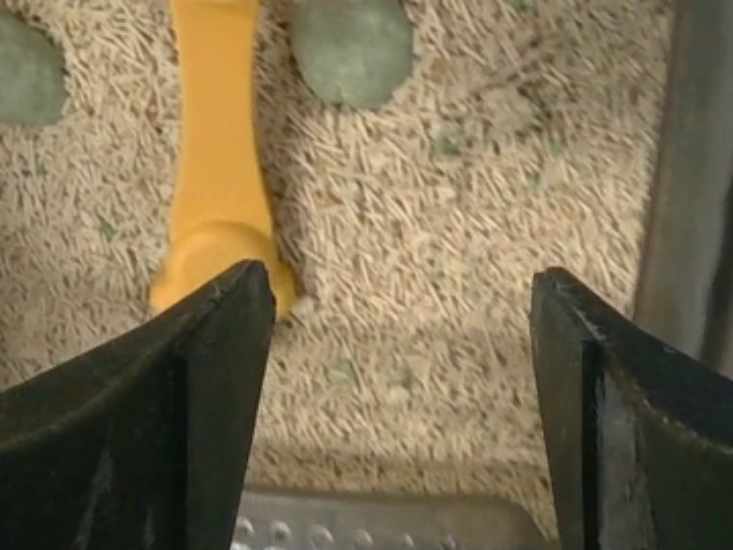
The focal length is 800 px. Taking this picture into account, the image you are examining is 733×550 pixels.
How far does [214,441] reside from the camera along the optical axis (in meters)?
0.116

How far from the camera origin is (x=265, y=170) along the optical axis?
233 millimetres

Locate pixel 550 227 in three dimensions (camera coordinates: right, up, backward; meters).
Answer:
(0.052, 0.014, -0.224)

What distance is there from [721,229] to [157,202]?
16.2cm

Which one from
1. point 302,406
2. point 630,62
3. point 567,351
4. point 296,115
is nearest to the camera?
point 567,351

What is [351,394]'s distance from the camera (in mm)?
256

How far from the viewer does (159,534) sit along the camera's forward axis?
0.317 ft

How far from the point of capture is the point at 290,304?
244 mm

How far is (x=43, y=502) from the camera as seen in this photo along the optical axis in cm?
6.9

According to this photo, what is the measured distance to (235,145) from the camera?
0.700 ft

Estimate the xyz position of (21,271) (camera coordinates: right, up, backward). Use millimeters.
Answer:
(-113, 2, -272)

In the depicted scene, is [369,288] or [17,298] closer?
[369,288]

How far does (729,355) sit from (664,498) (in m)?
0.118

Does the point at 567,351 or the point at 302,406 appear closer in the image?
the point at 567,351

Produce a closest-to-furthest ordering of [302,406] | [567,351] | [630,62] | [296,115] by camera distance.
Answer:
[567,351] < [630,62] < [296,115] < [302,406]

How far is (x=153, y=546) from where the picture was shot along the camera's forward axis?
0.310 feet

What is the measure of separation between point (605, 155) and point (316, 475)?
138 millimetres

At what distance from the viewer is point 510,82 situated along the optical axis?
0.683 feet

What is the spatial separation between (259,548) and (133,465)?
0.133 metres

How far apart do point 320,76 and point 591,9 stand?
0.246 feet

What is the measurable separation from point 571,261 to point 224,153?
0.330 ft

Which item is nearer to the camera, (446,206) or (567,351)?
(567,351)

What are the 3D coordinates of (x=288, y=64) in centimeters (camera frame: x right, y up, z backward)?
(-2.2, 6.1, -22.7)
